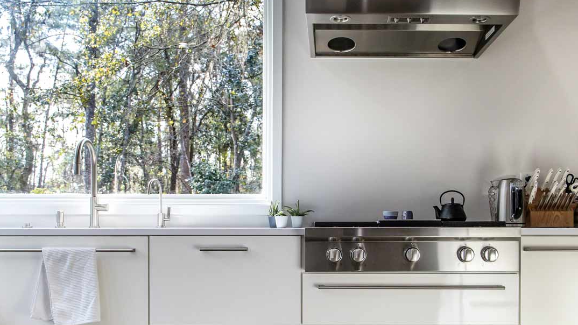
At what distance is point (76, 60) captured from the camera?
104 inches

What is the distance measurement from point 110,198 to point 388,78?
1513 millimetres

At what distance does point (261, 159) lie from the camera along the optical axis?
2696mm

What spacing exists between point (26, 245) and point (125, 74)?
3.41 ft

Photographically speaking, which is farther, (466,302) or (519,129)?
(519,129)

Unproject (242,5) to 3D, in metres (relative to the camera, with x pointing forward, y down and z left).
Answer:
(2.71, -0.81, 0.24)

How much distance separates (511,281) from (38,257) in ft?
6.03

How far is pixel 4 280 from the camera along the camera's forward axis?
1.98 meters

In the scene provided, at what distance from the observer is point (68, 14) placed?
2.65 m

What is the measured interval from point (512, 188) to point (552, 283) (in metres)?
0.47

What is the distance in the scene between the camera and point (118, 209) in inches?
100

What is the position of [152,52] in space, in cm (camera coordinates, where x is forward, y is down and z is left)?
(267, -56, 70)

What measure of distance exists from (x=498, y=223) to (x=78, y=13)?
2.22 m

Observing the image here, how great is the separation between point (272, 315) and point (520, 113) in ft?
5.27

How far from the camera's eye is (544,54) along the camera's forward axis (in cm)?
271

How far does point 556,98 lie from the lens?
271 cm

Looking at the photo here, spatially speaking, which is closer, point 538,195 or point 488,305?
point 488,305

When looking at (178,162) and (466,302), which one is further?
(178,162)

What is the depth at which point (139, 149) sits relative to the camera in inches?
105

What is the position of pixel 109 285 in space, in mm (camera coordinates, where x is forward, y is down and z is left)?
(2006, 480, 698)

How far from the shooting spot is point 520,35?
8.90 ft
